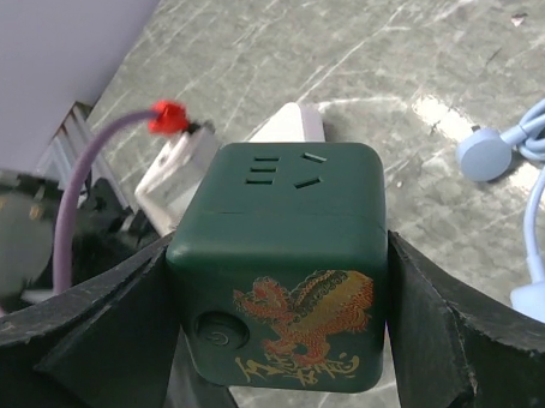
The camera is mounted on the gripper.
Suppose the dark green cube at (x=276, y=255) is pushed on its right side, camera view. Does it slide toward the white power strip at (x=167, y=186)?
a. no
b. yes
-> b
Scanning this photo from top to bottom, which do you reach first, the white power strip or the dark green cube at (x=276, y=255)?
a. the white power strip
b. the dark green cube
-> a
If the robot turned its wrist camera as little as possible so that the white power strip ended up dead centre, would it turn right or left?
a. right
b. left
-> b
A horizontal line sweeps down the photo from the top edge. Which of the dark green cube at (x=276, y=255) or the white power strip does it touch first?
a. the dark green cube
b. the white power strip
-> b
